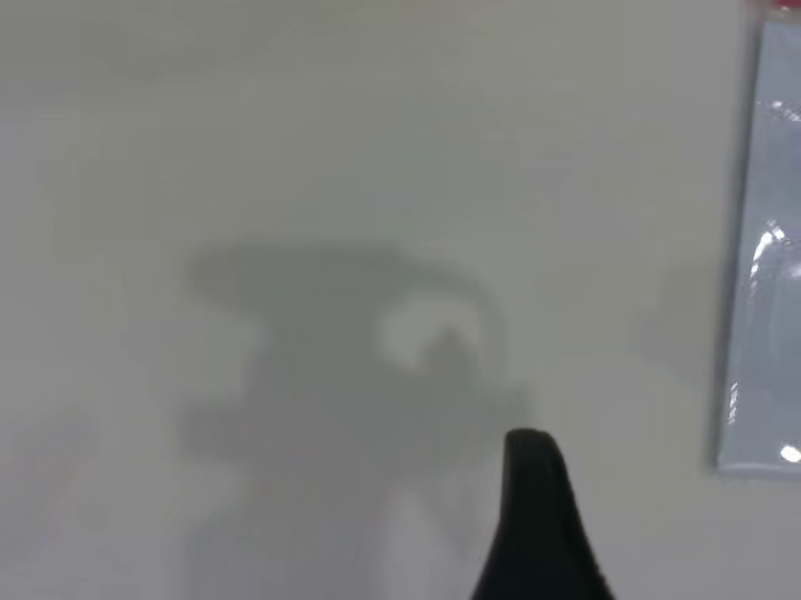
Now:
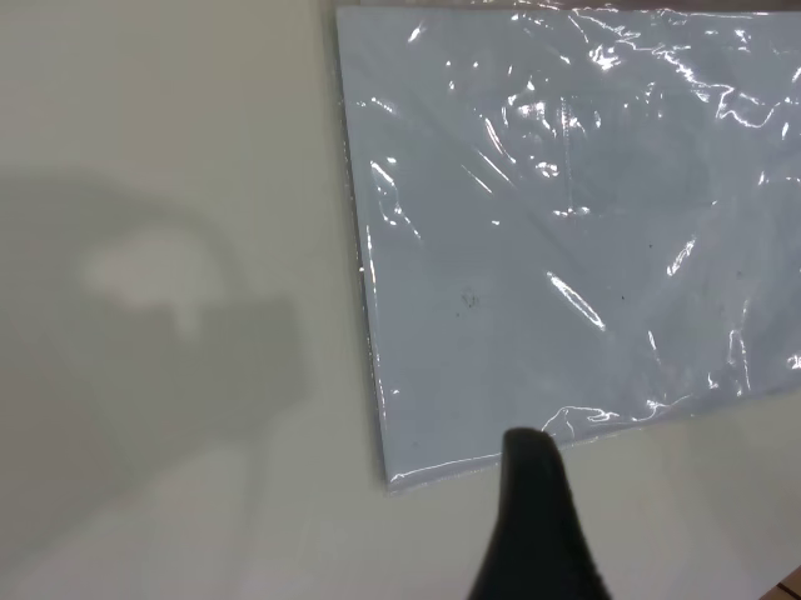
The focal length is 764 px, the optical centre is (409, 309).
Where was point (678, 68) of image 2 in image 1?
out of view
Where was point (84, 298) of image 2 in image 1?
[496, 234]
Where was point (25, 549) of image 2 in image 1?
[408, 421]
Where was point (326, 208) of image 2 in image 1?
[709, 201]
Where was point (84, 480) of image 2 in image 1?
[462, 380]
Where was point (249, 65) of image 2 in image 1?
[668, 70]
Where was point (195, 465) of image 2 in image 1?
[549, 397]
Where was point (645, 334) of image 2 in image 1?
out of view
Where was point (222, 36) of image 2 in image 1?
[650, 44]
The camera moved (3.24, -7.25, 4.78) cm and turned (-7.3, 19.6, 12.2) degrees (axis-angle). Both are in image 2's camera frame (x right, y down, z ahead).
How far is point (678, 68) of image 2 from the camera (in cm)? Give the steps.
Match in image 1: out of view, so can't triangulate
Depth ≈ 42.6 cm
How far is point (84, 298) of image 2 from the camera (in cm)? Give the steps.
Match in image 1: (496, 234)
Lens distortion: small
With the camera's turn undone = (496, 234) rotated by (7.3, -19.6, -12.2) degrees = (202, 142)
Disparity in y = 142 - 298 = -156 px
Pixels from centre = 142 - 309 = -167 px
Depth = (focal length * move down - pixels from centre * move ahead) / disparity = (764 * (-7.25) - (-167) * 4.78) / (-156) = (-5539 - (-798.26)) / (-156) = -4740.74 / (-156) = 30.4 cm
